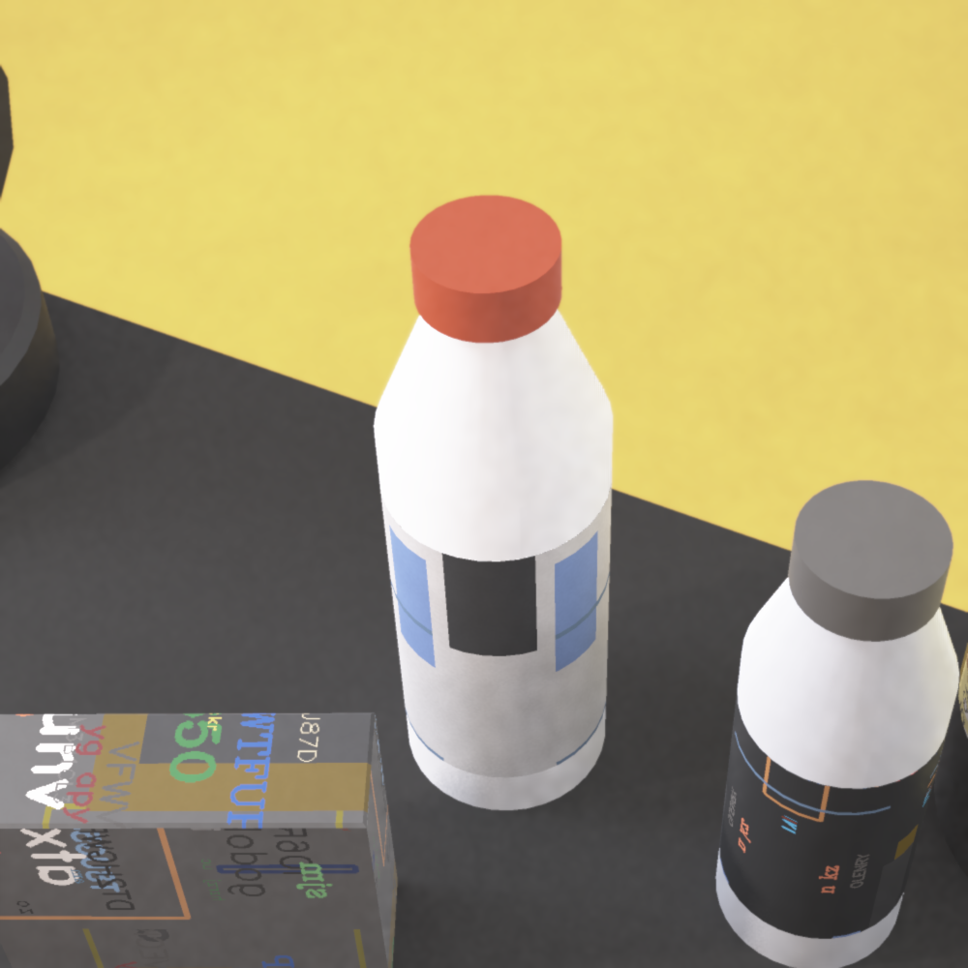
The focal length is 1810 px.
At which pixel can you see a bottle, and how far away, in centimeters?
(838, 728), 35.8 centimeters

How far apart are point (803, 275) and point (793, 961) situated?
4.448ft

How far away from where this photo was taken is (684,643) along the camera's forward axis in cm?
49.3

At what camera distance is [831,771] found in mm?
366

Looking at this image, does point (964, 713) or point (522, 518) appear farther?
point (964, 713)

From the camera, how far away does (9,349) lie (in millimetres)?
532

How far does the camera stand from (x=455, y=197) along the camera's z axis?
1.822 m

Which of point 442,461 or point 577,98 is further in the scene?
point 577,98

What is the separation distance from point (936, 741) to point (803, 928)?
2.68 inches

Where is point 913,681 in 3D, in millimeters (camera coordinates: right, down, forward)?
(84, 39, 355)

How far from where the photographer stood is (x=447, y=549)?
1.271ft

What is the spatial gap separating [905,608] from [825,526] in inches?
0.88

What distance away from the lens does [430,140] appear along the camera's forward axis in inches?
74.32

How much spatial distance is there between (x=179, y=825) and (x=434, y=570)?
7.6 centimetres

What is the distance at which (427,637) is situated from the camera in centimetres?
41.6

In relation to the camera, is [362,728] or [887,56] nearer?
[362,728]

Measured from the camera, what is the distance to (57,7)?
82.05 inches

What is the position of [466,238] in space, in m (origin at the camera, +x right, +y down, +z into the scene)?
(-0.004, -0.048, 0.357)
